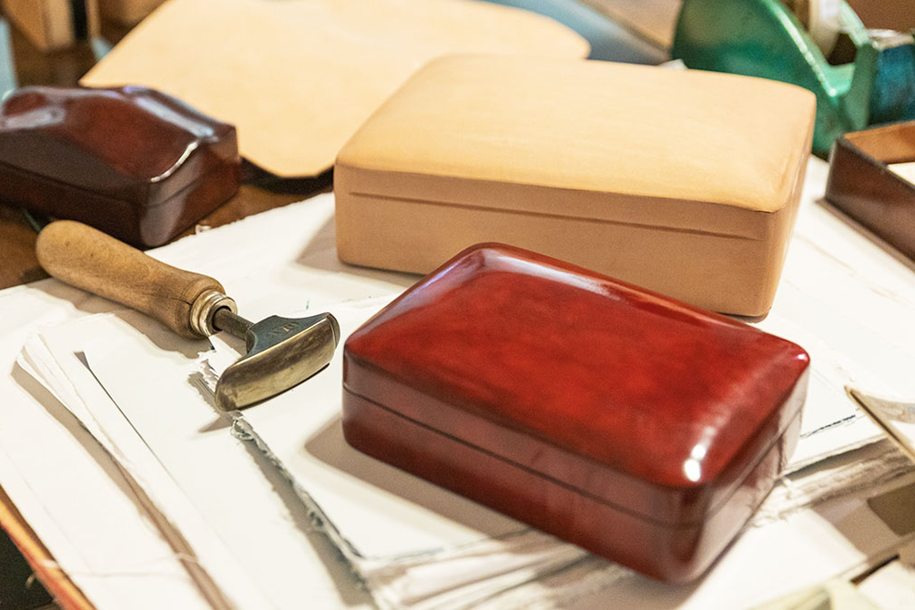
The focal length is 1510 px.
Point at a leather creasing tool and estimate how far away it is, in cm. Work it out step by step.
Position in the image: (191, 311)
Endpoints: (39, 235), (314, 371)
Size in the image = √((314 − 39)² + (371 − 235)²) = 307 px
Actual size ≈ 12.3 cm
Depth = focal length × actual size / size in the image = 1510 × 12.3 / 307 = 60.5 cm
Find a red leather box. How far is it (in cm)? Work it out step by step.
Position in the image: (577, 404)
Endpoints: (346, 342), (785, 460)
Size in the image = √((785 − 346)² + (460 − 342)²) = 455 px
Actual size ≈ 15.2 cm
Depth = focal length × actual size / size in the image = 1510 × 15.2 / 455 = 50.4 cm
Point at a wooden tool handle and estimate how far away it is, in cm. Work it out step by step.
Position in the image: (129, 277)
Endpoints: (38, 235), (231, 307)
Size in the image = √((231 − 38)² + (307 − 235)²) = 206 px
Actual size ≈ 8.5 cm
Depth = focal length × actual size / size in the image = 1510 × 8.5 / 206 = 62.3 cm
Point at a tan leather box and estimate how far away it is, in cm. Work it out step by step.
Position in the image: (582, 172)
Endpoints: (338, 163), (800, 182)
Size in the image = √((800 − 338)² + (182 − 163)²) = 462 px
Actual size ≈ 19.3 cm
Depth = focal length × actual size / size in the image = 1510 × 19.3 / 462 = 63.1 cm
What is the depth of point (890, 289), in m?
0.660
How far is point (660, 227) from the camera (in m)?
0.611
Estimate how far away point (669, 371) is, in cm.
50.2
